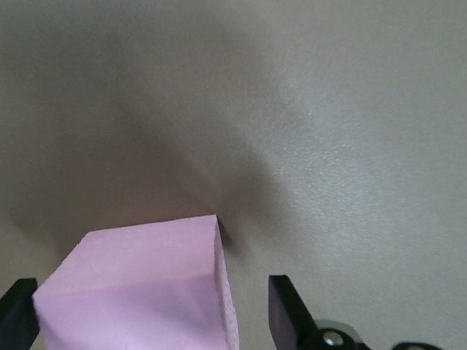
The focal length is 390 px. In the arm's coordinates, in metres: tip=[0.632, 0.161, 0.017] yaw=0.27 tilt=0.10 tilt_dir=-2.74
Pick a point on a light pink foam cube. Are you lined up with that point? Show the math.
Light pink foam cube: at (143, 309)
Where the gripper would land: (155, 281)
Error right in the image ≈ 0.002 m
Error up in the image ≈ 0.011 m, ignoring height (the point only appears below the landing spot because of the viewpoint)
Image right, in the arm's axes = (cos(yaw), sin(yaw)) = (cos(0.27), sin(0.27)) = (0.964, 0.267)
Image up, in the arm's axes = (-sin(yaw), cos(yaw)) = (-0.267, 0.964)
Move = error right × image right + error up × image up = 0.002 × (0.964, 0.267) + 0.011 × (-0.267, 0.964) = (-0.001, 0.011) m
Target = tip + move = (0.632, 0.161) + (-0.001, 0.011) = (0.631, 0.172) m
Length of the move = √((-0.001)² + 0.011²) = 0.011 m
Lined up (within 0.02 m)? 0.011 < 0.02, so yes
